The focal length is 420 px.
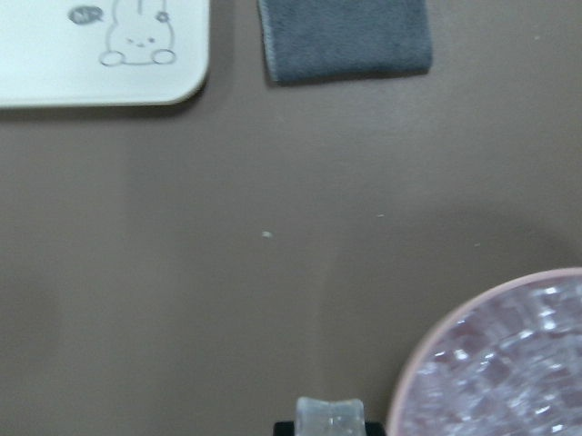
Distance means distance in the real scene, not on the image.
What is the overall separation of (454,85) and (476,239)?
0.116 meters

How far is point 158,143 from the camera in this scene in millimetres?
323

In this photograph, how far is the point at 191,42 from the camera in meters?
0.330

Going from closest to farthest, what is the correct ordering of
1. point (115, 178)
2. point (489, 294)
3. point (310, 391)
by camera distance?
point (489, 294), point (310, 391), point (115, 178)

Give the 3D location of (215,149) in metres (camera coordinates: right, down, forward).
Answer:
(-0.058, -0.051, 0.320)

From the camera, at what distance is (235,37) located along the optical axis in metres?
0.330

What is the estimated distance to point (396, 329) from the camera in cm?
29.5

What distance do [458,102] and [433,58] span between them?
3.9 centimetres

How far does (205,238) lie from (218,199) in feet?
0.101

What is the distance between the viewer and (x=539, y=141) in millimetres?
306

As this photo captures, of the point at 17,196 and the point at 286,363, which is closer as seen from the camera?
the point at 286,363

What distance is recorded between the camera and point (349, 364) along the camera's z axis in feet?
0.966

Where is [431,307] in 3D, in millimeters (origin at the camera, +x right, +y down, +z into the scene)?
(98, 64, 296)

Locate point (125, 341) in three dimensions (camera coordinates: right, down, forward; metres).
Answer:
(-0.122, 0.091, 0.306)

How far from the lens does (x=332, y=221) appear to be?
1.010 ft

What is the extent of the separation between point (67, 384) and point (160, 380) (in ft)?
0.226

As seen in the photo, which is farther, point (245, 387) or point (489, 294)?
point (245, 387)

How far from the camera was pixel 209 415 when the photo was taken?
296mm

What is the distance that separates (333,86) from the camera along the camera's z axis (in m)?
0.320

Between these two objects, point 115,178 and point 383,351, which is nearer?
point 383,351

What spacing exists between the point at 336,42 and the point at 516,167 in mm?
160

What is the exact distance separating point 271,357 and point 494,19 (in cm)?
30.3

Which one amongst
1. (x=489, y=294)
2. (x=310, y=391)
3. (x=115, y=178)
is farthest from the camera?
(x=115, y=178)
